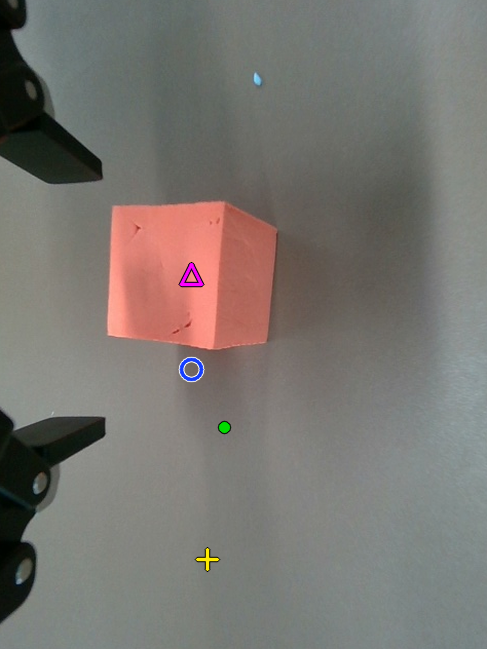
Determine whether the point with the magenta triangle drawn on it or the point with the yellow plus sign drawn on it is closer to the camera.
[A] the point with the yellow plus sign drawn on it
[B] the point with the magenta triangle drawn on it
B

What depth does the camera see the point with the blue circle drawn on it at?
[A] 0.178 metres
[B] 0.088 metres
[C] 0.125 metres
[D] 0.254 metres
D

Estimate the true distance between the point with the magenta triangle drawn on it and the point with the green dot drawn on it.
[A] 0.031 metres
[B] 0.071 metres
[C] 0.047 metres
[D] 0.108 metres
D

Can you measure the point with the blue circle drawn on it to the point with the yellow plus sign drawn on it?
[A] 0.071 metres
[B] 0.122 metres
B

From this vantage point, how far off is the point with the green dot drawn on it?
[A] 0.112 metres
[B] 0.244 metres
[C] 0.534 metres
B

